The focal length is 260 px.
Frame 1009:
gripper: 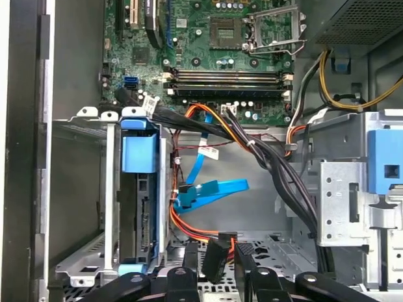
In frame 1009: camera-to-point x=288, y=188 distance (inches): 8.9
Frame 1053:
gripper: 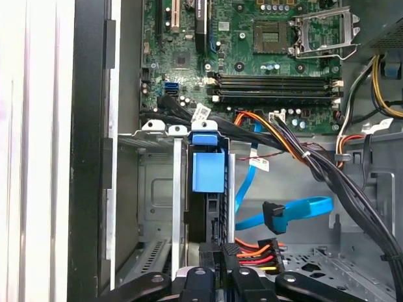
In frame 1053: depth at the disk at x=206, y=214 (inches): 6.9
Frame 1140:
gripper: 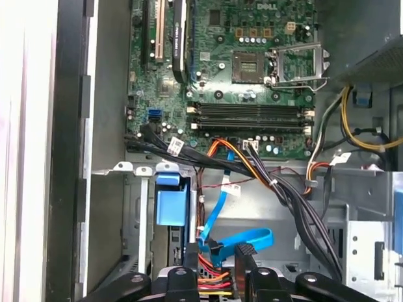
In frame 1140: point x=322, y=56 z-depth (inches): 12.4
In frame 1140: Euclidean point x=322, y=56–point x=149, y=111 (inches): 8.9
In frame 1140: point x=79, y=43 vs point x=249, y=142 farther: point x=249, y=142
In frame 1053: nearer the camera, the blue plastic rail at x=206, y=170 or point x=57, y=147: blue plastic rail at x=206, y=170
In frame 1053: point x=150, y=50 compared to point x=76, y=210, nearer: point x=76, y=210
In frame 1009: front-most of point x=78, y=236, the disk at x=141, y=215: disk at x=141, y=215
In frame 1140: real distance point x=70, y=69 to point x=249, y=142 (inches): 8.1
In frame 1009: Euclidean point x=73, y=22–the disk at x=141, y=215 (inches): 7.6
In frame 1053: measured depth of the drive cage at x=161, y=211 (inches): 12.7
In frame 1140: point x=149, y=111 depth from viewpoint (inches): 13.2
